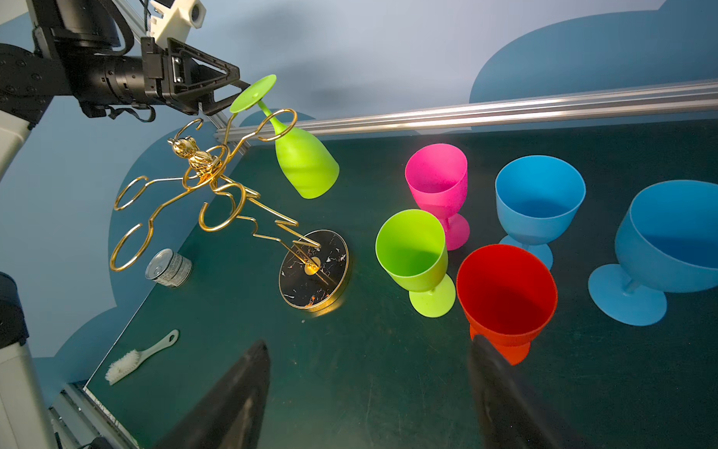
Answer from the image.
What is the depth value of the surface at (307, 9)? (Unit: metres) 0.478 m
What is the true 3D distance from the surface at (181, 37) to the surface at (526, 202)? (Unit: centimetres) 50.0 cm
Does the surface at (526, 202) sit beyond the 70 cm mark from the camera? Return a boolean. false
